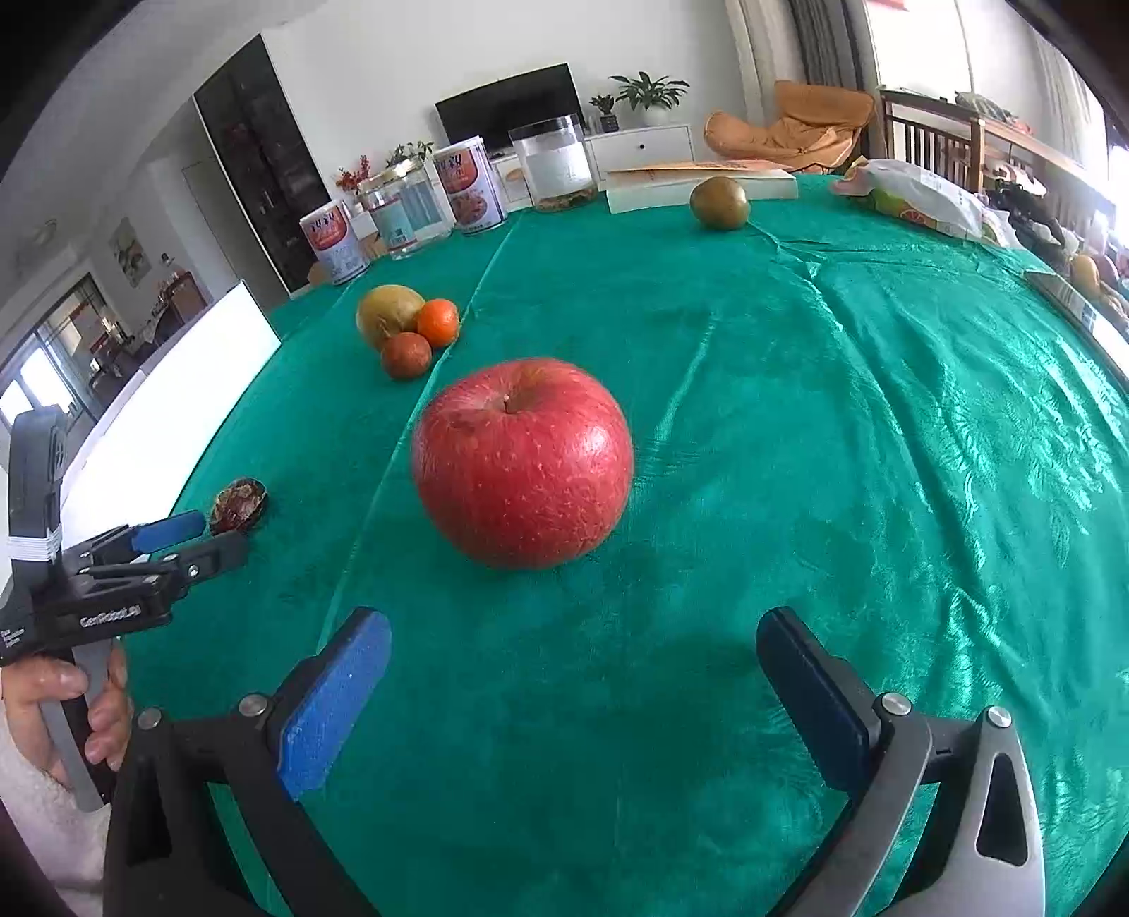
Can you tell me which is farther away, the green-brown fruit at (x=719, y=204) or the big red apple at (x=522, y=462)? The green-brown fruit.
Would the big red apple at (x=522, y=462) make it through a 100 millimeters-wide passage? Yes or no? Yes.
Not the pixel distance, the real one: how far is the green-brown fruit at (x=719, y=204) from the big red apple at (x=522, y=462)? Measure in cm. About 30.4 centimeters.
